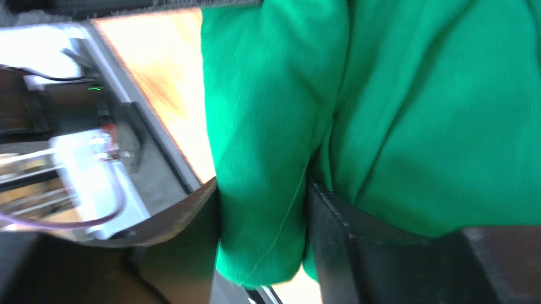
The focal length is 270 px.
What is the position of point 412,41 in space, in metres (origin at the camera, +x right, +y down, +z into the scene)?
(0.057, -0.043, 0.105)

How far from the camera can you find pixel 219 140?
0.126m

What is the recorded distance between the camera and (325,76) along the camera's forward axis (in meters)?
0.118

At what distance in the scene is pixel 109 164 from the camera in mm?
411

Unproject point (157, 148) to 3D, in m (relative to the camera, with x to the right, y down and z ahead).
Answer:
(-0.119, -0.002, 0.297)

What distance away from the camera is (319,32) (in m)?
0.113

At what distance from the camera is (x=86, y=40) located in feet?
1.185

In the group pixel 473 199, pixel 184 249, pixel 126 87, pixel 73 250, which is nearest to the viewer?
pixel 73 250

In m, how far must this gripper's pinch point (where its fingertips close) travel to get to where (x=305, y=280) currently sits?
0.086

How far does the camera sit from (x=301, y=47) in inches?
4.53

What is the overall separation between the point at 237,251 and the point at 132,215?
0.331m

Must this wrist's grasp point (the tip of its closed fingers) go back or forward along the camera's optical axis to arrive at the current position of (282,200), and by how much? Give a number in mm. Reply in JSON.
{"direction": "back", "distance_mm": 23}

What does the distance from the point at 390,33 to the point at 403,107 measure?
1.21 inches

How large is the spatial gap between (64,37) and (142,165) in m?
0.258

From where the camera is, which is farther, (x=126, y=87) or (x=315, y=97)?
(x=126, y=87)

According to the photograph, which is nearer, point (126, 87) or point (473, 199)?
point (473, 199)

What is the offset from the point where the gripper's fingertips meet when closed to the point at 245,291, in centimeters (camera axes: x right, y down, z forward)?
(-1.9, 11.0, 9.7)

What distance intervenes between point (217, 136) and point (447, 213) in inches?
4.13

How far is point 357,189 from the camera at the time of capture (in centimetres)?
12.9

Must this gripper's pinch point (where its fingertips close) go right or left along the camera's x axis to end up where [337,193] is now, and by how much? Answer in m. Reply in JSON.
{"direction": "right", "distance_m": 0.036}

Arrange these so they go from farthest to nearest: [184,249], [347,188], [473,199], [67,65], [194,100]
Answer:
[67,65], [194,100], [347,188], [473,199], [184,249]

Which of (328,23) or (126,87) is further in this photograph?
(126,87)

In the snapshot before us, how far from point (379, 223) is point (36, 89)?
0.379m

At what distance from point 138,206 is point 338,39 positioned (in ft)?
1.159

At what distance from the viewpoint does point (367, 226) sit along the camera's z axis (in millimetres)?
77

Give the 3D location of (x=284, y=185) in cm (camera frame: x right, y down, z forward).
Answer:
(0.8, 1.6, 12.4)

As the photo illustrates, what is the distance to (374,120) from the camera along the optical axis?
4.75 inches
